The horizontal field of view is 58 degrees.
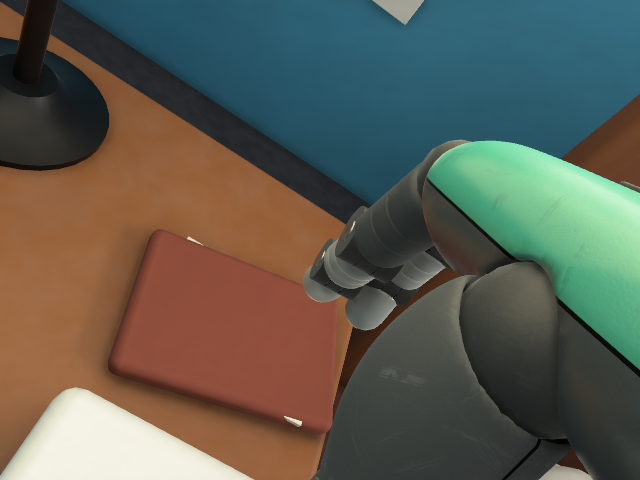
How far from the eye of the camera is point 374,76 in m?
1.598

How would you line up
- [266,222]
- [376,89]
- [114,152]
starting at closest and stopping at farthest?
1. [114,152]
2. [266,222]
3. [376,89]

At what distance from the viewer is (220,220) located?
0.658 m

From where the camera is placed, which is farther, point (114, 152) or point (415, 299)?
point (415, 299)

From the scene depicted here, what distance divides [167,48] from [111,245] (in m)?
1.288

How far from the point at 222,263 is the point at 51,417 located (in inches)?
10.37

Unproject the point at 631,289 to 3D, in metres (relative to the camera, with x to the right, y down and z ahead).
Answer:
(0.043, 0.007, 0.079)

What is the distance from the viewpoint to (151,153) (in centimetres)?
66.0

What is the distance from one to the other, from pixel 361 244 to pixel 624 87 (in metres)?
1.523

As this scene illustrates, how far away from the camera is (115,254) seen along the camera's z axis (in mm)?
561

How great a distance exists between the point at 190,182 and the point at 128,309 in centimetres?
20.2

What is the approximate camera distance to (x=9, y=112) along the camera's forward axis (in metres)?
0.558

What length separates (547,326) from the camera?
8.9cm

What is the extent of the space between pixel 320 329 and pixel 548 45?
3.803 feet

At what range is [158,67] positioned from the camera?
1732 millimetres

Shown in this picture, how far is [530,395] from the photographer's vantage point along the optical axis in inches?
3.50

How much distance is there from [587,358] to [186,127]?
68.5cm

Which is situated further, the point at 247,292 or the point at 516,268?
the point at 247,292

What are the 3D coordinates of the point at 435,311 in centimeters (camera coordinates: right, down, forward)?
(2.0, 1.3, 10.1)

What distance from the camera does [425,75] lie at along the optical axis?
5.122 ft

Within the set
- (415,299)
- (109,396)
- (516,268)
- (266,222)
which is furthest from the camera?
(415,299)

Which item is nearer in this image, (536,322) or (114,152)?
(536,322)

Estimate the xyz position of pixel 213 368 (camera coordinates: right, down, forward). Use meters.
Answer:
(-0.096, 0.116, 0.519)
